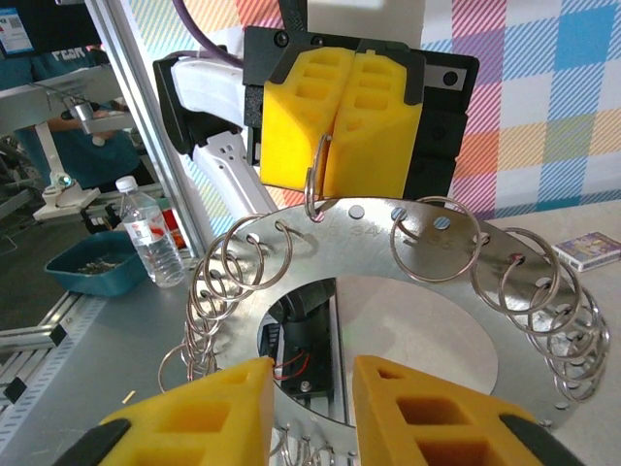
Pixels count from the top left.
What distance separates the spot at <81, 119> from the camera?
Approximately 85.0 cm
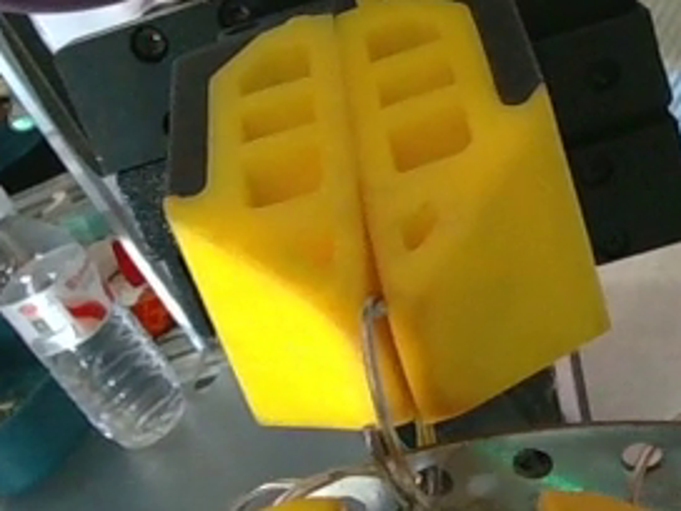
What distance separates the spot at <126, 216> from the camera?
Approximately 79.1 cm
